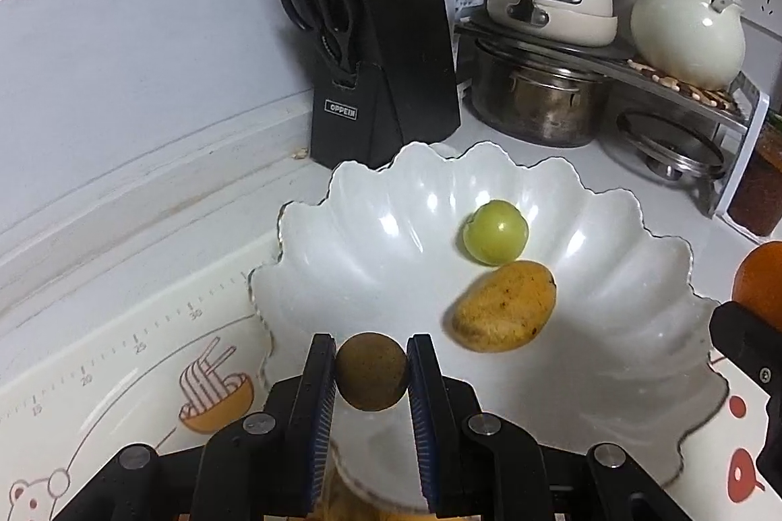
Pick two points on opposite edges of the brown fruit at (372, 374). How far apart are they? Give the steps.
Actual size ~ 2.3 cm
Opposite edges: (372, 332), (372, 412)
Apparent size = 412 - 332 = 80 px
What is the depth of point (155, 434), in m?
0.207
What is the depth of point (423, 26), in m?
0.349
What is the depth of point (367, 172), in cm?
30.3
